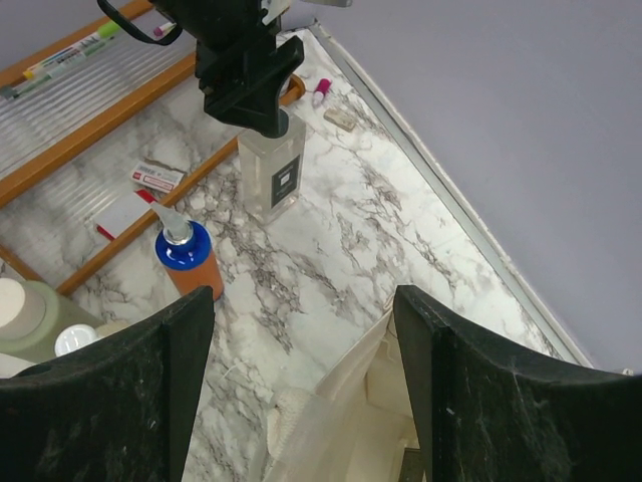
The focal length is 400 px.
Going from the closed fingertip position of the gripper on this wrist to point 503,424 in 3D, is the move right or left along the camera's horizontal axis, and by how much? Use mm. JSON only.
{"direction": "right", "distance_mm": 36}

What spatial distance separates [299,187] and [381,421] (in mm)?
324

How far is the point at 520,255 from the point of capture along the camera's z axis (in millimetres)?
591

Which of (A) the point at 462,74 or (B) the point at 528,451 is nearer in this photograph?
(B) the point at 528,451

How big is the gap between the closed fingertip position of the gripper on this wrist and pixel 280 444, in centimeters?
10.0

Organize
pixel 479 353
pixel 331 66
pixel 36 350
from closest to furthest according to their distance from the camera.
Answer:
pixel 479 353, pixel 36 350, pixel 331 66

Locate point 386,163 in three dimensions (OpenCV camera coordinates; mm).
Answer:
(106, -132, 657)

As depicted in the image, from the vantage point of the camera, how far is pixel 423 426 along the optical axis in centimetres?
11.2

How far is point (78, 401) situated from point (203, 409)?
441 mm

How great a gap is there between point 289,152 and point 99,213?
0.295 meters

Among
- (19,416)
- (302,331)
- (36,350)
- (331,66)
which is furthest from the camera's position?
(331,66)

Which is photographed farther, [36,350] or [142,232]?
[142,232]

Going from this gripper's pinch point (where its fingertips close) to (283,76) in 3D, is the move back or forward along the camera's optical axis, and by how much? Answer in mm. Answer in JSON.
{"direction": "forward", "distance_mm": 170}

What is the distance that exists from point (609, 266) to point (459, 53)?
0.338 meters

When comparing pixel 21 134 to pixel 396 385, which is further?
pixel 21 134

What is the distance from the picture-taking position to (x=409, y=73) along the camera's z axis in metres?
0.651

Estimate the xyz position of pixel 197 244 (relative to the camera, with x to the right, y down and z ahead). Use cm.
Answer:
(-12.6, 0.2, 39.6)

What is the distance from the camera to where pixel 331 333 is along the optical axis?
0.517 metres

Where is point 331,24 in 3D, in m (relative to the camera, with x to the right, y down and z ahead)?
(0.017, -0.439, 0.789)

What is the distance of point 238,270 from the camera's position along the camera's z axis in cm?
54.1

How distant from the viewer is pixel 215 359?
1.592ft

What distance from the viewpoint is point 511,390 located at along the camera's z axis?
6.2cm

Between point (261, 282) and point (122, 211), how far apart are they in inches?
8.44

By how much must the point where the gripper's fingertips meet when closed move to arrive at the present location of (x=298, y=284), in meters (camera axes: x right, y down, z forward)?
(-0.027, 0.039, 0.393)

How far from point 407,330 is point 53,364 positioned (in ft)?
0.319

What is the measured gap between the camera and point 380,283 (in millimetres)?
558

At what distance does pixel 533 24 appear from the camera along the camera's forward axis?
1.440 ft
